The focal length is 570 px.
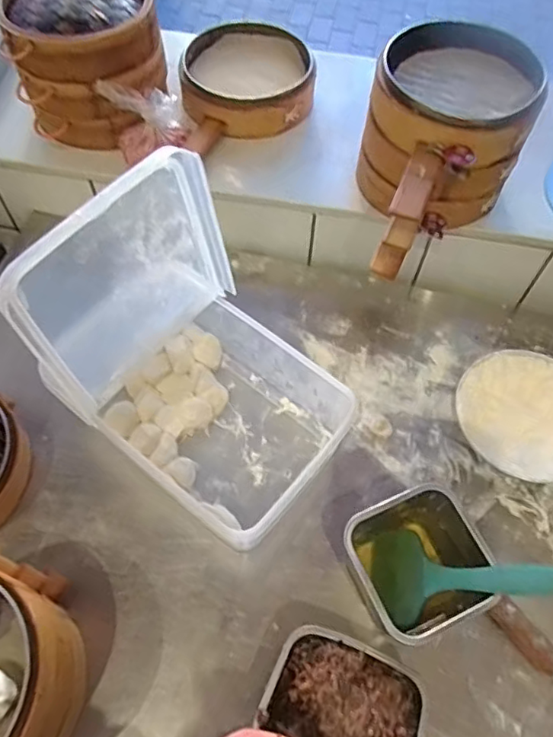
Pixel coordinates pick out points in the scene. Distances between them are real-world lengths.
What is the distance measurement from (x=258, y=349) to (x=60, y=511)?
0.916ft

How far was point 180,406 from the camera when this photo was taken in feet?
2.154

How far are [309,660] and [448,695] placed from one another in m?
0.154

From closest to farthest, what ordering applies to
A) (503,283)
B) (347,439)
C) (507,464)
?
1. (507,464)
2. (347,439)
3. (503,283)

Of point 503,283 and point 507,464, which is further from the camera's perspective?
point 503,283

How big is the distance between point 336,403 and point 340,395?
0.47 inches

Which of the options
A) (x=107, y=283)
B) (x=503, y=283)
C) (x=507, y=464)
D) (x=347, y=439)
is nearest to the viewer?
(x=107, y=283)

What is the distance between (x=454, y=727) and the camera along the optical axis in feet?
1.738

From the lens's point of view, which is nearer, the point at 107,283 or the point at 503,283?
the point at 107,283

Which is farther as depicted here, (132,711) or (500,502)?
(500,502)

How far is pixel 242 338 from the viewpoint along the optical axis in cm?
66.0

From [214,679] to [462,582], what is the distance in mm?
250

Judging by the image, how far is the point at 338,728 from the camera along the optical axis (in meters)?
0.466

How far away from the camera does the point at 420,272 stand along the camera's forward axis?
77.0 centimetres

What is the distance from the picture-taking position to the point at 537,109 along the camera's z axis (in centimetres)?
60.0

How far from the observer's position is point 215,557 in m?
0.600

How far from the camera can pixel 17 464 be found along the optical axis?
0.604 metres

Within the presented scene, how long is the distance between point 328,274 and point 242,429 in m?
0.264

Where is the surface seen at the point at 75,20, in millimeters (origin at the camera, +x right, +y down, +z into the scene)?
(-229, -396, 652)

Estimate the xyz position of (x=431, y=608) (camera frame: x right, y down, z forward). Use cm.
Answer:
(15.6, 24.2, 57.6)

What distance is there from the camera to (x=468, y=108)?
0.614 m

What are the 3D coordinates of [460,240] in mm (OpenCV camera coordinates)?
(236, -165, 734)

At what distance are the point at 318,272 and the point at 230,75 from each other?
290mm
